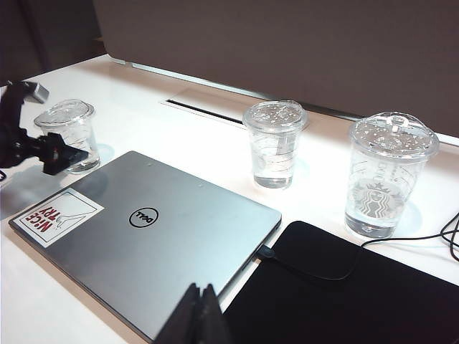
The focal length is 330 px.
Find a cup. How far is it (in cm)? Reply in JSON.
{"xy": [392, 143], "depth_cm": 36.6}
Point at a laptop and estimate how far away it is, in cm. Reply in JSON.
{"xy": [140, 229], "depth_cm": 44.4}
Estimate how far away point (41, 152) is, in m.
0.455
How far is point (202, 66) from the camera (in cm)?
90.1
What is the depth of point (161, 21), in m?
0.896
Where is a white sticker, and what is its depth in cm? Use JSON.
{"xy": [54, 218], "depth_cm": 47.0}
